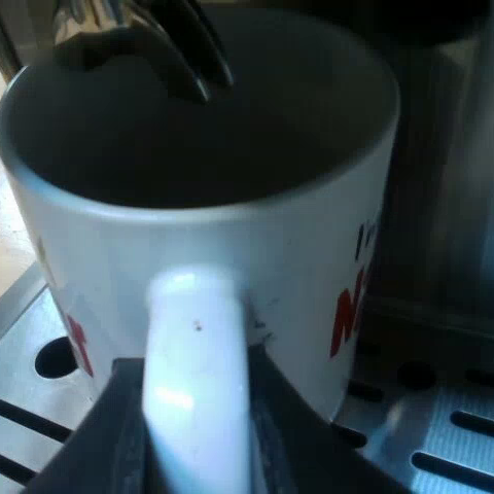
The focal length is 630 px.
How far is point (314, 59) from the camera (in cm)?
15.1
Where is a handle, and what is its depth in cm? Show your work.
Pixel: (197, 409)
Endpoints: (143, 381), (247, 379)
Span in the image = √((247 - 143)² + (381 - 379)²) = 104 px
Actual span ≈ 1.6 cm
Distance from the camera = focal length · actual span / span in the image = 630 · 1.6 / 104 = 9.7 cm
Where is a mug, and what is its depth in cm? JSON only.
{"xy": [201, 232], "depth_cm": 10.7}
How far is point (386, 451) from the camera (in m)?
0.168
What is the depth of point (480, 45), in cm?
13.8
